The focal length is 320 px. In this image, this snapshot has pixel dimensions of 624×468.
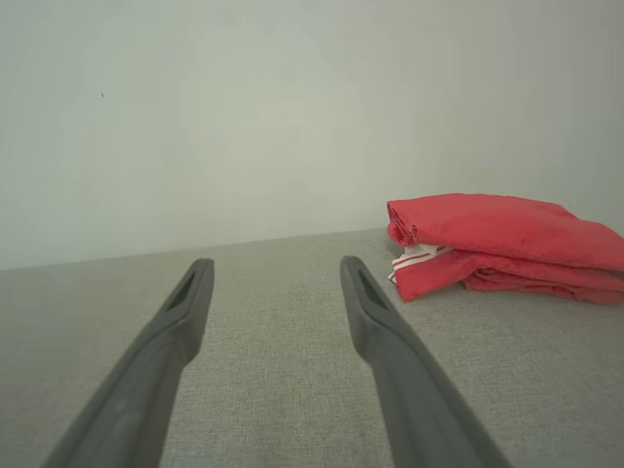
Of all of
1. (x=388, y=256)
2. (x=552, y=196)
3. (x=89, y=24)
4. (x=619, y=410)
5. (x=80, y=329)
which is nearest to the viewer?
(x=619, y=410)

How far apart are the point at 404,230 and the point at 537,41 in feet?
1.466

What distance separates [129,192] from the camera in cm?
60.7

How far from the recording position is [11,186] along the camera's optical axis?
583 millimetres

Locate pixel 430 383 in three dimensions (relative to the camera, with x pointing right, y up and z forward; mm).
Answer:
(24, -30, 64)

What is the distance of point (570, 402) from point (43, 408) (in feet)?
1.201

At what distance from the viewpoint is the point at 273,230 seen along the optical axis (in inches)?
25.74

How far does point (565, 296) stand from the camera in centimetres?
29.6

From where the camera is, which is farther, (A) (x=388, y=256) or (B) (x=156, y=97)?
(B) (x=156, y=97)

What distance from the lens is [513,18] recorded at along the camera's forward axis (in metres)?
0.536

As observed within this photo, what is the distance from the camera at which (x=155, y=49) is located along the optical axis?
0.527m

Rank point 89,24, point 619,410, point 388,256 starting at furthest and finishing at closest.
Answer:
point 89,24
point 388,256
point 619,410

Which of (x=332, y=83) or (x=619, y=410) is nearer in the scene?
(x=619, y=410)

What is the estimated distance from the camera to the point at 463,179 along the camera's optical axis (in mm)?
638

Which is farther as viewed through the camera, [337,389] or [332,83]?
[332,83]

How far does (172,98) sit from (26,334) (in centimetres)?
43.3

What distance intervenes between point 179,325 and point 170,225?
2.018ft

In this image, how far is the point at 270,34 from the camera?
532 millimetres

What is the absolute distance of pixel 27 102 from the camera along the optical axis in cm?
53.8

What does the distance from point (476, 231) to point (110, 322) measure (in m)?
0.353

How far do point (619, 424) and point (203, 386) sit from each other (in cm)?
27.0

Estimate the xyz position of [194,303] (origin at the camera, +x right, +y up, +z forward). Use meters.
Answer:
(-0.032, -0.019, 0.085)

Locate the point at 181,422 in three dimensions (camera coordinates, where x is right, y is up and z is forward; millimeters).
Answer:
(-88, -127, 200)
